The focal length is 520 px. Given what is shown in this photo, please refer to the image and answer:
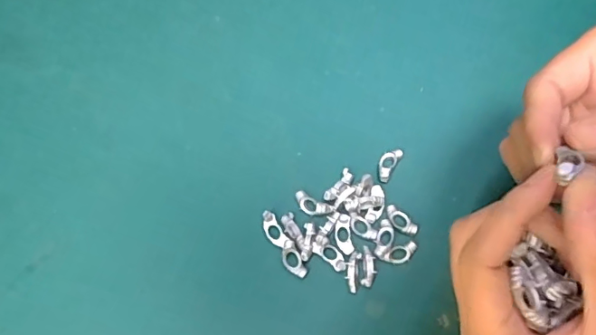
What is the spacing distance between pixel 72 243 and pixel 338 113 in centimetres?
16.4

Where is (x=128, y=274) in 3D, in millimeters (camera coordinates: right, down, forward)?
(-90, 58, 288)

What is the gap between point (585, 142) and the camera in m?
0.168

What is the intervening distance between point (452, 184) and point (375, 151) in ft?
0.154

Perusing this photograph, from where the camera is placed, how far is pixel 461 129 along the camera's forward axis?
292 millimetres

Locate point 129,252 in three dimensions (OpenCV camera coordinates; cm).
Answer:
(-9.0, 4.6, 29.1)

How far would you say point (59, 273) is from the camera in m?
0.291

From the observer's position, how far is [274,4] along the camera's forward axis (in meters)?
0.335

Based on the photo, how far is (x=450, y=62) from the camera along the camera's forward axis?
0.312m

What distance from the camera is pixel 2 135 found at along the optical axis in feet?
1.059

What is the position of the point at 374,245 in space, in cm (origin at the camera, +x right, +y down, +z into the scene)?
(4.1, 4.2, 27.4)

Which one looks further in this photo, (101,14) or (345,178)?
(101,14)

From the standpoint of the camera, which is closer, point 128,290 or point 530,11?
point 128,290

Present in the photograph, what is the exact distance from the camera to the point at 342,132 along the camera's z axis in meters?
0.303

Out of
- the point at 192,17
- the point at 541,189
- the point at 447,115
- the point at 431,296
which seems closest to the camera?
the point at 541,189

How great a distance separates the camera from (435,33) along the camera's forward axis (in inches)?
12.64

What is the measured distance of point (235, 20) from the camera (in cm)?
33.5

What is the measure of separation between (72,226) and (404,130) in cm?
19.2

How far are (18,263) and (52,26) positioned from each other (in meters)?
0.149

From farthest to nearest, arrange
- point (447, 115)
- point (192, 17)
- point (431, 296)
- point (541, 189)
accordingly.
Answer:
point (192, 17) > point (447, 115) > point (431, 296) > point (541, 189)

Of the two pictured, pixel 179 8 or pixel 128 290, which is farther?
pixel 179 8

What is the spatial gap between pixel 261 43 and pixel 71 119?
0.397ft

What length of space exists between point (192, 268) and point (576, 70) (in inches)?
8.20
